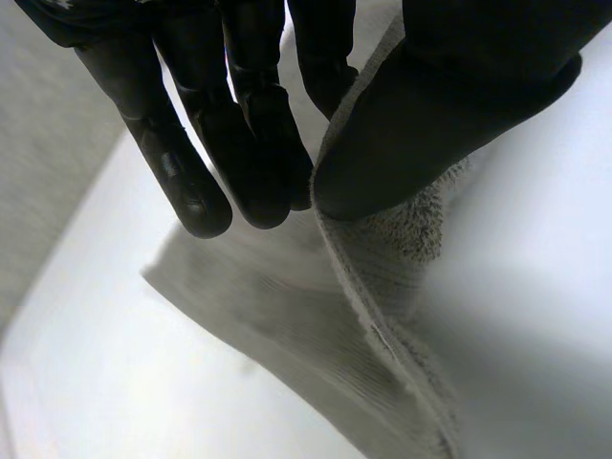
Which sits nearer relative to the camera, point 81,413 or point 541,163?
point 541,163

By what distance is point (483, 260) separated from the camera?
0.233 m

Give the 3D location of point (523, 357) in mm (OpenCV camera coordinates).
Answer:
(118, 68, 203)

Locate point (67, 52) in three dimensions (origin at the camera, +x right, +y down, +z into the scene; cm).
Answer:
(-40.0, -30.2, 62.1)

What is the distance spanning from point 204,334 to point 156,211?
0.774 feet

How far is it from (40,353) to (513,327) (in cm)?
61.5

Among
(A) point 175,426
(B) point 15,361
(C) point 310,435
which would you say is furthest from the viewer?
(B) point 15,361

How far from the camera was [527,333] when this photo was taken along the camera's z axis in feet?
0.677

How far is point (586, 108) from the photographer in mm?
237

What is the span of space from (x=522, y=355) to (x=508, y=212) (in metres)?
0.087

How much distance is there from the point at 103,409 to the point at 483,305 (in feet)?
1.302

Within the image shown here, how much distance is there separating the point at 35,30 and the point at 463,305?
0.734 metres

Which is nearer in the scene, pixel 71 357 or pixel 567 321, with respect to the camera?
pixel 567 321

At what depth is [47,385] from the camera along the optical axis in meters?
0.491

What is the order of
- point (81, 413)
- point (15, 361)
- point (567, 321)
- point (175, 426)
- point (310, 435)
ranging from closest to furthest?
point (567, 321) → point (310, 435) → point (175, 426) → point (81, 413) → point (15, 361)

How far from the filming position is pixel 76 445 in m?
0.400

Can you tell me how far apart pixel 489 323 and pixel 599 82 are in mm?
172

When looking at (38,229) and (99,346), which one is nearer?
(99,346)

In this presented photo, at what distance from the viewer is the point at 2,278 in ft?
2.060

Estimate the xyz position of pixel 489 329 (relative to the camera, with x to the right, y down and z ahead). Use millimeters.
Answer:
(106, 56, 216)

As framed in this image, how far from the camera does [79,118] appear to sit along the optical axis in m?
0.653

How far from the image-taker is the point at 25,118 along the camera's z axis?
0.603 metres

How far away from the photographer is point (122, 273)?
1.646 ft
